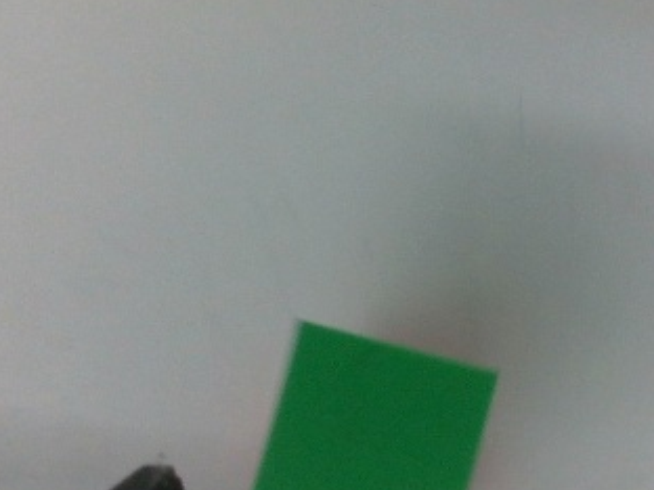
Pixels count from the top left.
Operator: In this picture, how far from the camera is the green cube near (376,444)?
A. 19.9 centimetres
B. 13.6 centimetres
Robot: A.
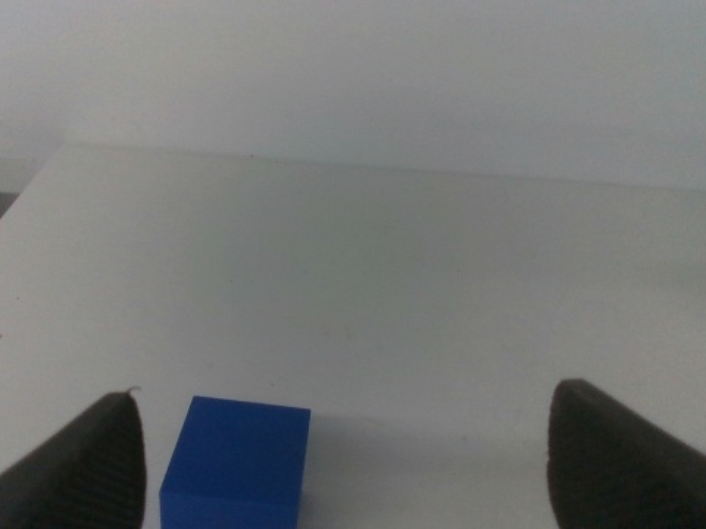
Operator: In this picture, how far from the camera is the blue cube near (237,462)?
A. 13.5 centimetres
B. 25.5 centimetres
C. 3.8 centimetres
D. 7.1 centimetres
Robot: B.
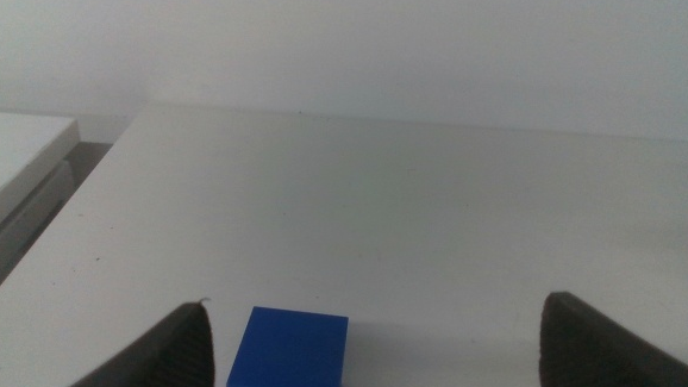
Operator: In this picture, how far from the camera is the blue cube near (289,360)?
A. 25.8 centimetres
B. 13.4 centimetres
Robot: A.
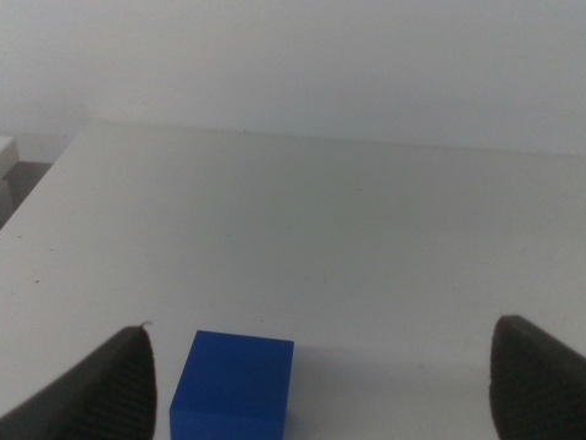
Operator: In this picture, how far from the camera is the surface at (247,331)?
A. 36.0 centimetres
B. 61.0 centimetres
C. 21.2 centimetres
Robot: A.
